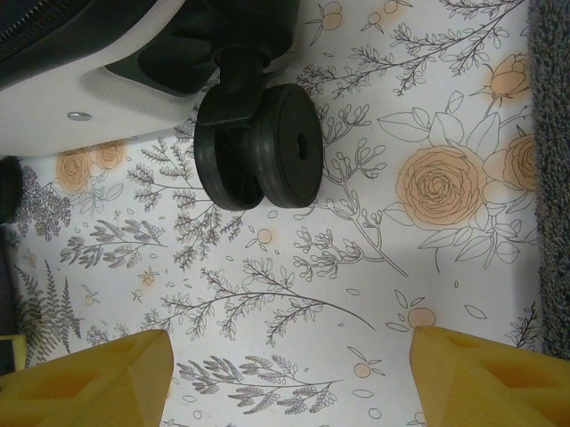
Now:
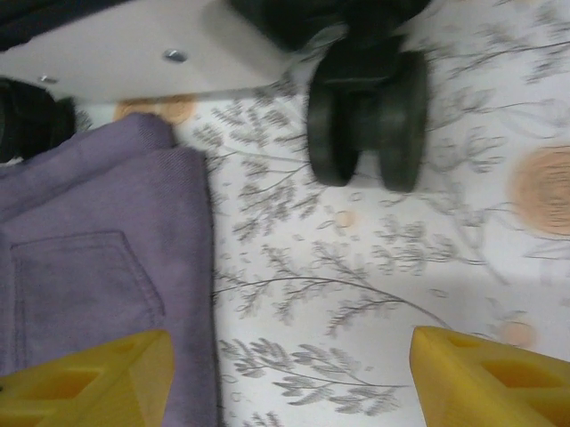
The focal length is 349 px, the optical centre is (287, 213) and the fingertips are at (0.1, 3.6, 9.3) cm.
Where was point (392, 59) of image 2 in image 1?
[254, 98]
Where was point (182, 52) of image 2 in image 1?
[83, 112]
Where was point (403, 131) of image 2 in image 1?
[274, 158]
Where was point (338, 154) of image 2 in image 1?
[234, 183]
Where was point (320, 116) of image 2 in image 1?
[205, 154]
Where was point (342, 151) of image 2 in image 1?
[240, 179]
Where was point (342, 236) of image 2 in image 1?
[266, 251]
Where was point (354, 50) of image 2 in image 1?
[223, 94]
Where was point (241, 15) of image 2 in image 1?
[121, 77]
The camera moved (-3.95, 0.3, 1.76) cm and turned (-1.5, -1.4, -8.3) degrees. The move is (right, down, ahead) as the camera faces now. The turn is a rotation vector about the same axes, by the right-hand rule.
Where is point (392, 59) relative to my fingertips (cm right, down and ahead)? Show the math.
Match in image 1: (254, 98)
Lens distortion: small
Corrected for the turn = (254, 98) rotated by (1.5, 1.4, 8.3) degrees = (280, 85)
Shift in x = 280 - 392 = -112 px
Pixels from centre = 280 - 287 = -7 px
Depth = (focal length · move right - pixels from centre · move ahead) / shift = (349 · (-3.95) - (-7) · 1.76) / (-112) = (-1378.55 - (-12.32)) / (-112) = -1366.23 / (-112) = 12.2 cm
Right of the camera = (x - centre x) · depth / focal length = (392 - 287) · 12.2 / 349 = 3.7 cm
Down from the camera = (y - centre y) · depth / focal length = (59 - 213) · 12.2 / 349 = -5.4 cm
Offset = (right, down, depth) - fingertips = (3.7, -5.4, 12.2) - (0.1, 3.6, 9.3) = (3.6, -9.0, 2.9) cm
Would the fingertips close on that exact spot? no
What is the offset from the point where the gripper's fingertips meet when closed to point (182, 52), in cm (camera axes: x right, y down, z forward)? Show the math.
Match in image 1: (83, 112)
Lens distortion: small
Corrected for the turn = (83, 112) rotated by (1.5, 1.4, 8.3) degrees = (110, 76)
Shift in x = 110 - 182 = -72 px
Pixels from centre = 110 - 287 = -177 px
Depth = (focal length · move right - pixels from centre · move ahead) / shift = (349 · (-3.95) - (-177) · 1.76) / (-72) = (-1378.55 - (-311.52)) / (-72) = -1067.03 / (-72) = 14.8 cm
Right of the camera ≈ -4.6 cm
Down from the camera ≈ -7.0 cm
Offset = (right, down, depth) - fingertips = (-4.6, -7.0, 14.8) - (0.1, 3.6, 9.3) = (-4.7, -10.6, 5.5) cm
Would the fingertips close on that exact spot? no
